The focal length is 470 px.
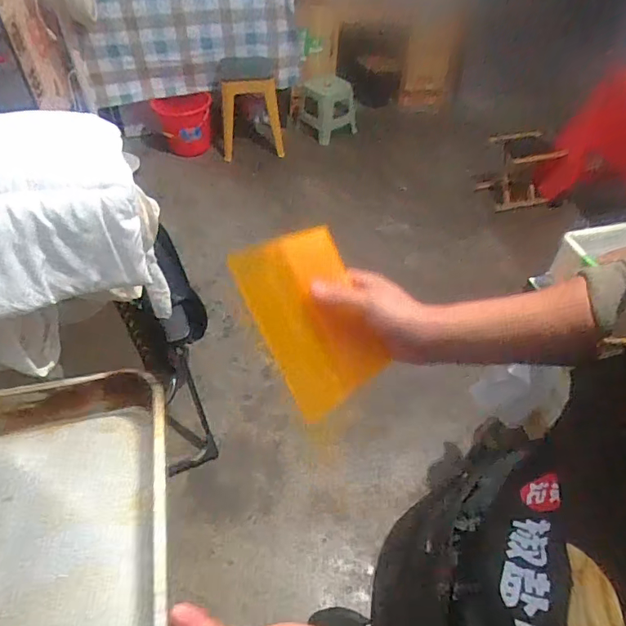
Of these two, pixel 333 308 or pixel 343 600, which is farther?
pixel 343 600

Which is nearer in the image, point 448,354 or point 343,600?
point 448,354

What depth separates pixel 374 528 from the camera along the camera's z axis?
1.526m

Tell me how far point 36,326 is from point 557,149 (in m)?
2.539

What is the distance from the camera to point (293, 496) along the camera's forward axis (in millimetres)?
1596

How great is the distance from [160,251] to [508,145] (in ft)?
6.701

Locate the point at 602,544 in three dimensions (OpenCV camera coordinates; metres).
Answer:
(0.242, 0.193, 0.395)

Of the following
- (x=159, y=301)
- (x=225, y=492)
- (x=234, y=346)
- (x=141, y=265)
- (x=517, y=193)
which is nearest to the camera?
(x=141, y=265)

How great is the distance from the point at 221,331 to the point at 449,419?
0.994 meters

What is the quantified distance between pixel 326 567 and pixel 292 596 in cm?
13.2

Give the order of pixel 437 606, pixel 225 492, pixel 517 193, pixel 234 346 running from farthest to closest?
pixel 517 193, pixel 234 346, pixel 225 492, pixel 437 606

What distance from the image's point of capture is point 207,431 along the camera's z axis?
168.3 centimetres

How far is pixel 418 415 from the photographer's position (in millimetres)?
1700

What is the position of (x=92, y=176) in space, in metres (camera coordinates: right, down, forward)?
(-0.362, -0.224, 0.779)

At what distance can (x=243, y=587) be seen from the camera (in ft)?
4.398

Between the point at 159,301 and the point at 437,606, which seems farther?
the point at 159,301

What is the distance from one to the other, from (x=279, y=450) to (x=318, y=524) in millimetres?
294

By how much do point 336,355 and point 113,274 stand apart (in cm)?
54.4

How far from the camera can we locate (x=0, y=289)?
766 millimetres

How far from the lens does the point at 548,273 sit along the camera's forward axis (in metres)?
1.035

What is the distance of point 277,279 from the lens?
1.616 feet

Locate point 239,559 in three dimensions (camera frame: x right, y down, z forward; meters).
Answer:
(-0.216, 0.729, 1.402)

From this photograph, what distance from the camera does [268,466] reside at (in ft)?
5.467
